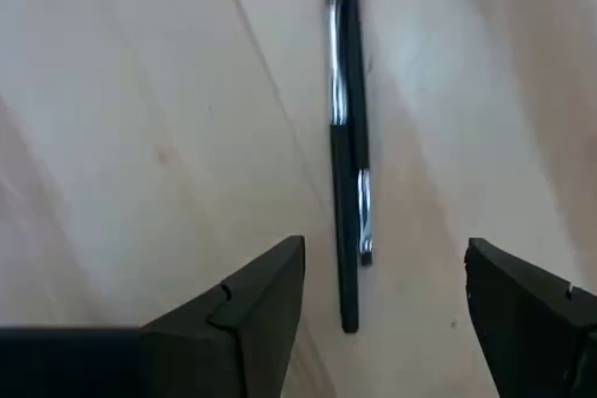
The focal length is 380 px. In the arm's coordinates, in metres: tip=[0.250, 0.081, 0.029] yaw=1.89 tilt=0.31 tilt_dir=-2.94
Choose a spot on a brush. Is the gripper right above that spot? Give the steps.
Brush: at (346, 151)
Going straight down, the gripper lands at: (368, 227)
Gap right in the image: about -0.009 m
Gap up in the image: about 0.031 m
Image right, in the arm's axes = (cos(yaw), sin(yaw)) = (cos(1.89), sin(1.89)) = (-0.314, 0.949)
Image up, in the arm's axes = (-sin(yaw), cos(yaw)) = (-0.949, -0.314)
Move = gap right * image right + gap up * image up = -0.009 * (-0.314, 0.949) + 0.031 * (-0.949, -0.314) = (-0.027, -0.018) m
Target = tip + move = (0.250, 0.081) + (-0.027, -0.018) = (0.223, 0.063) m
Length of the move = sqrt((-0.027)^2 + (-0.018)^2) = 0.032 m
Lined up (within 0.02 m)? 0.032 >= 0.02, so no
